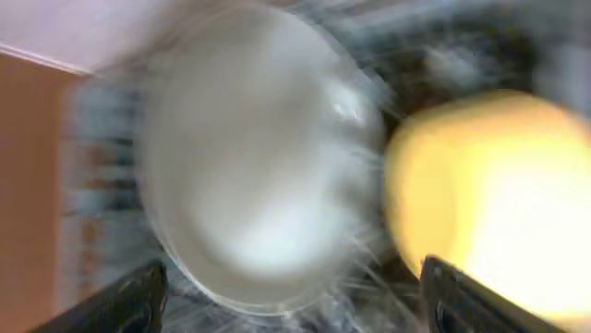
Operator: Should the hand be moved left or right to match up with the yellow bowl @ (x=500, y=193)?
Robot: right
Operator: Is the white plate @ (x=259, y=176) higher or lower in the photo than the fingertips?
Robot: higher
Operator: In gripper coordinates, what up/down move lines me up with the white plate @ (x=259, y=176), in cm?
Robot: 5.1cm down
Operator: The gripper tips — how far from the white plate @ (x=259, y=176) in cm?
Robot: 17.4cm
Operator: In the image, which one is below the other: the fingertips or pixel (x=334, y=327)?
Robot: pixel (x=334, y=327)
